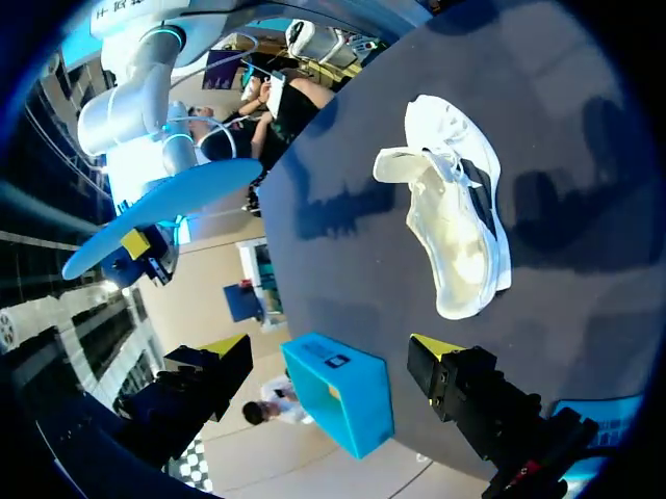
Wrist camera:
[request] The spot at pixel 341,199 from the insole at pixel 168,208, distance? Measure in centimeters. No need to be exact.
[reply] 38
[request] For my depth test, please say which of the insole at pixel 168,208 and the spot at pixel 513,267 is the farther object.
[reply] spot at pixel 513,267
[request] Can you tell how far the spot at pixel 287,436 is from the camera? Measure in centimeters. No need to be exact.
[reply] 161
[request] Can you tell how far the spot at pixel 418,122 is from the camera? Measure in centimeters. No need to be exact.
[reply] 23
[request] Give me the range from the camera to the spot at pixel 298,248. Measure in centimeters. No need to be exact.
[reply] 74
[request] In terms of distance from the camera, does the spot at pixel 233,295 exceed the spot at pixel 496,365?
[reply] Yes.
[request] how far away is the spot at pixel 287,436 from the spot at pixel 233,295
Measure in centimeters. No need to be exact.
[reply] 152
